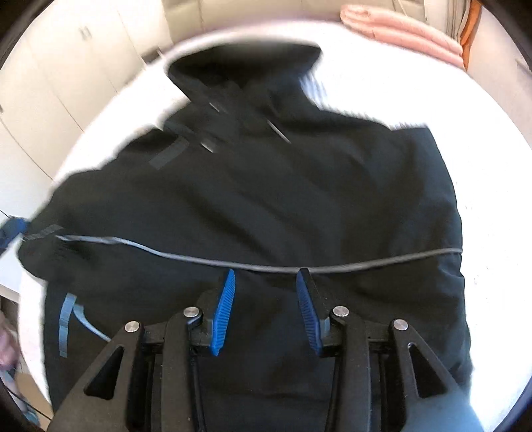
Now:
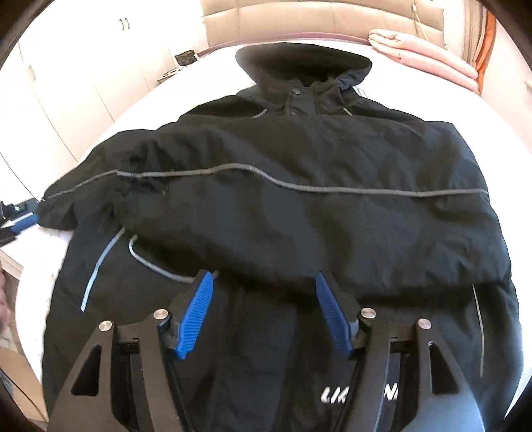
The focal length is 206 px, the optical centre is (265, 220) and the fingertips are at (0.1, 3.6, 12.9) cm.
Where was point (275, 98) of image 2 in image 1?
[193, 120]
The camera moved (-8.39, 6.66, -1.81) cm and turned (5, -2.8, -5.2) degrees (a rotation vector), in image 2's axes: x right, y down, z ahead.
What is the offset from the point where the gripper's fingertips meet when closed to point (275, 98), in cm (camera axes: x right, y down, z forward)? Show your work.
In image 1: (193, 120)
Lens distortion: too large to triangulate
Depth by eye ≈ 26.8 cm
Right of the camera ≈ 1.5 cm
Down from the camera ≈ -18.2 cm
Offset = (right, down, depth) − fingertips = (1.5, -18.2, 26.8) − (0.1, 3.6, 12.9) = (1.4, -21.8, 13.9) cm
Would closing now pinch that exact spot? no
